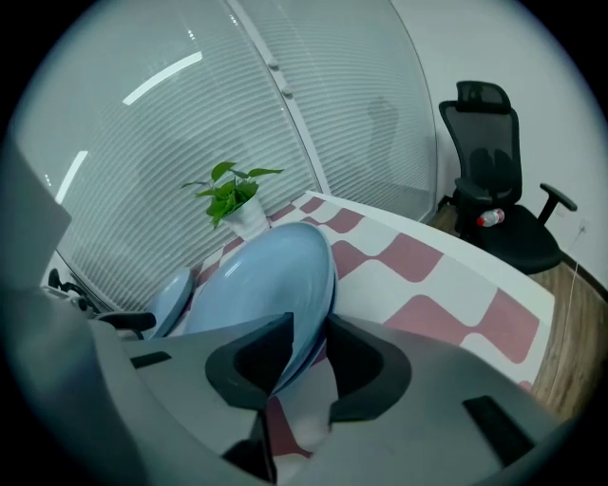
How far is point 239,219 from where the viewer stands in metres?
0.305

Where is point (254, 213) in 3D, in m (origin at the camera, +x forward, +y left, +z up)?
(0.324, 0.122, 0.071)

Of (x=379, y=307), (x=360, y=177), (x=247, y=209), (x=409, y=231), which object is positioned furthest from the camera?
(x=360, y=177)

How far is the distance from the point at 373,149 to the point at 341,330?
29.63 inches

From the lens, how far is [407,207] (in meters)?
0.864

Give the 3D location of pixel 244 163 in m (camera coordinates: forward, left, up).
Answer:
(0.404, 0.196, 0.254)

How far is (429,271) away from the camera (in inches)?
5.11

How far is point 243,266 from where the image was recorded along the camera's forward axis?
8.87 inches

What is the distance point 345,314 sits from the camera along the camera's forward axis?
14.4 centimetres

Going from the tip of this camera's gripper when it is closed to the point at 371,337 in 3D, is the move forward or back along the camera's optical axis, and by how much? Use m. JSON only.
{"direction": "back", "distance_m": 0.042}

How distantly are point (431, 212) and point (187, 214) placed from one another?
176.9 centimetres

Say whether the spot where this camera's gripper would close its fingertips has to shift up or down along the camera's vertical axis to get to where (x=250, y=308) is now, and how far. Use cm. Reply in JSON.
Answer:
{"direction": "down", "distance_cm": 4.1}

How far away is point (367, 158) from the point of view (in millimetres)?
568

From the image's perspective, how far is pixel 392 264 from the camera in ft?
0.527

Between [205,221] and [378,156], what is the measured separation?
79.2 centimetres

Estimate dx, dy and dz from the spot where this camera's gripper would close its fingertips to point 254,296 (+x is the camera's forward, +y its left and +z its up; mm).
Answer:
(90, 69, -26)

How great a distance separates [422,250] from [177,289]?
585mm

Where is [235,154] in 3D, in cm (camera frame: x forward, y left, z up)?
(37.9, 22.1, 27.7)

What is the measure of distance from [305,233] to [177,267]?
54.5 centimetres

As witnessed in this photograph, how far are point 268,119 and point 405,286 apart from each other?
21.83 inches

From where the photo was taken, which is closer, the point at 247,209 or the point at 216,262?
the point at 247,209

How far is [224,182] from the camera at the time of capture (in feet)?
1.314

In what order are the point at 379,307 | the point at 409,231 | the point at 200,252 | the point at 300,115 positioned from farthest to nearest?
1. the point at 200,252
2. the point at 300,115
3. the point at 409,231
4. the point at 379,307

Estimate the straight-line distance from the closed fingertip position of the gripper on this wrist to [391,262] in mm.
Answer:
131

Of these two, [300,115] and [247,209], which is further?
[300,115]

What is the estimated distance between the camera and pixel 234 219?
300 millimetres

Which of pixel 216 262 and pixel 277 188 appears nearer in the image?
pixel 216 262
